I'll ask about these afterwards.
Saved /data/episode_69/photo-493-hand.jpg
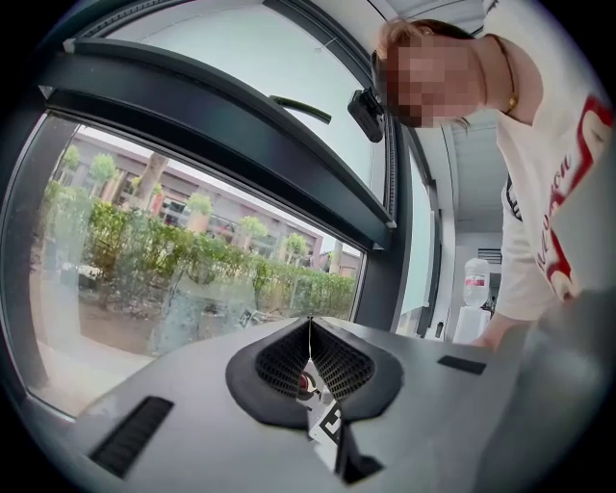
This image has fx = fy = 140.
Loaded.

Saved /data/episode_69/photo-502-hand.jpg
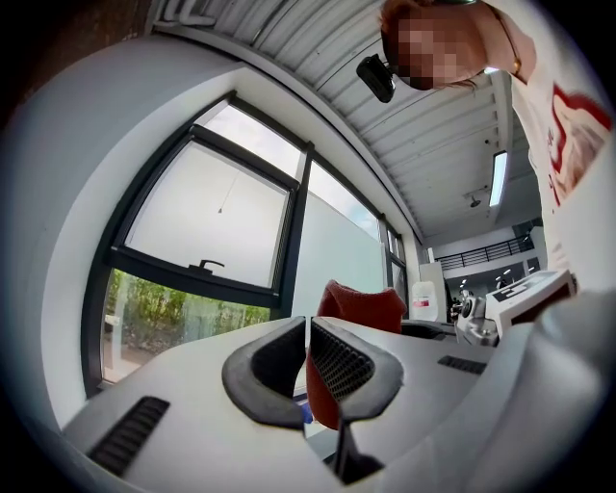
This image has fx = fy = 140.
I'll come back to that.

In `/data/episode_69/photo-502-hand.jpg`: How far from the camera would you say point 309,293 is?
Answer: Looks like 101.8 cm.
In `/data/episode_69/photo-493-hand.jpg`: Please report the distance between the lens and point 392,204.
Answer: Approximately 39.2 cm.
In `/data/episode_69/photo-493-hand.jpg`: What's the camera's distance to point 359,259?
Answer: It's 45.2 cm away.
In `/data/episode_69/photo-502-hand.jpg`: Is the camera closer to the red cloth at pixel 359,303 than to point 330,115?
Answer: Yep
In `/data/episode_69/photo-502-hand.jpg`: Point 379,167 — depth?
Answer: Roughly 171.5 cm.
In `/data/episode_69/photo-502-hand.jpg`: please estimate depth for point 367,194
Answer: 210.2 cm from the camera.
